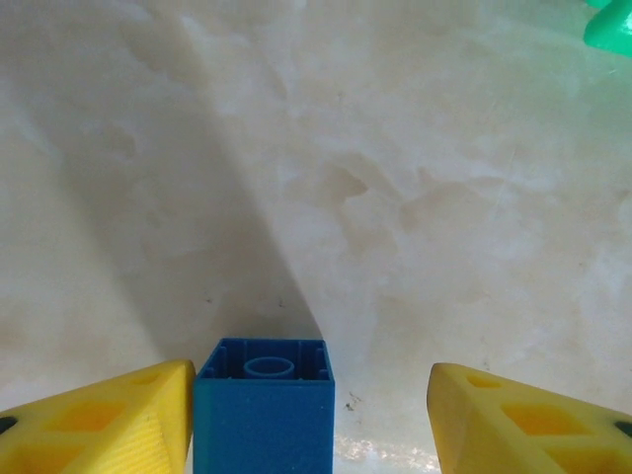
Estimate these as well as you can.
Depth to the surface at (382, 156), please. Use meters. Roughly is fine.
0.12 meters
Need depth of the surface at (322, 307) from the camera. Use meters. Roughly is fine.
0.12 meters
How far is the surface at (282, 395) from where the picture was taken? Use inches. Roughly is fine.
3 inches
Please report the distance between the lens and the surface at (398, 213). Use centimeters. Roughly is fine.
12 centimeters
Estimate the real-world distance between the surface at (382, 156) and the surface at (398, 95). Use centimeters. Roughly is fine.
2 centimeters
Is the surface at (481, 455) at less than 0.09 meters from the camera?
yes
